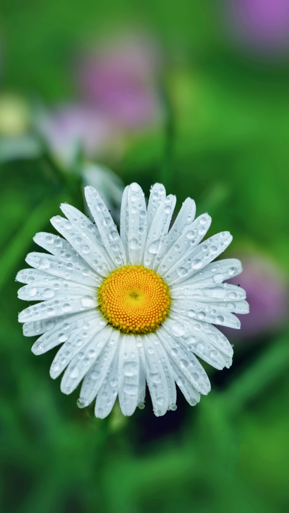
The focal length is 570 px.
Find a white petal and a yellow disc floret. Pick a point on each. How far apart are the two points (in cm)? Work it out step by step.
White petal: at (128, 374), depth ~ 10.9 cm
Yellow disc floret: at (134, 299), depth ~ 11.4 cm
Gap in the image plane ~ 1.4 cm
Depth gap = 11.4 - 10.9 = 0.5 cm
Total distance = sqrt(gap in the image plane**2 + depth gap**2) = sqrt(1.4**2 + 0.5**2) = 1.5 cm
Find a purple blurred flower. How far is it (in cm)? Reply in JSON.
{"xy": [124, 81], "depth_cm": 17.9}
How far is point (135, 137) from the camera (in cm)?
17.4
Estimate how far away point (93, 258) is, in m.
0.116
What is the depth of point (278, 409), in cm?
15.1
